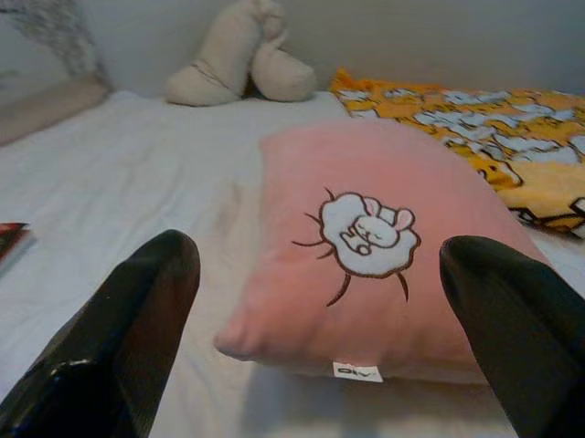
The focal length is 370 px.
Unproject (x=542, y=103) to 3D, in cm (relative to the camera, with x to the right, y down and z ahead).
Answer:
(74.2, -34.0, 108.2)

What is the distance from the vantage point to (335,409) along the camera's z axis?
0.880ft

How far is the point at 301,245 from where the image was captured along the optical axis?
25.9cm

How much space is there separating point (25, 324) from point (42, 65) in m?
0.952

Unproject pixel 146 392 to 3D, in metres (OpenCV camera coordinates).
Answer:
(-0.026, 0.032, 0.068)

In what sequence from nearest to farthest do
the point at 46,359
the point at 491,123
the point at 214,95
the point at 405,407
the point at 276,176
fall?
the point at 46,359, the point at 405,407, the point at 276,176, the point at 491,123, the point at 214,95

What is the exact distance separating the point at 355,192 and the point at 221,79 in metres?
0.965

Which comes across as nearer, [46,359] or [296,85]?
[46,359]

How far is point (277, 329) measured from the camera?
0.225 metres

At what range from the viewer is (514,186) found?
0.495 meters

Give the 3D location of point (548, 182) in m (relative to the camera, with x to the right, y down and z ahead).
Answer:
(0.344, -0.047, 0.489)

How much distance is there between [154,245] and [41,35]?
1247 millimetres

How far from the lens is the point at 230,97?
115.4 centimetres

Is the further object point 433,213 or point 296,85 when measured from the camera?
point 296,85

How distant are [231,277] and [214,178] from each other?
0.276 meters

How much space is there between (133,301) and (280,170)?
0.307 m

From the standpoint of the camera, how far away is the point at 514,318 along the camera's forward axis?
0.234 feet

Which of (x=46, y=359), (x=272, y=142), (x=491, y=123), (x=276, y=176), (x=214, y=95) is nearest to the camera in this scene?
(x=46, y=359)

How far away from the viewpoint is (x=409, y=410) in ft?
0.881

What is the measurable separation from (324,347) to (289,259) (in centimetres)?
6.2

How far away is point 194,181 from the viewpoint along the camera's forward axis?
61.5 cm

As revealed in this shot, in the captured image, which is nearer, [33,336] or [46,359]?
[46,359]

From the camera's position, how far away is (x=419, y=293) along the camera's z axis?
0.223 metres
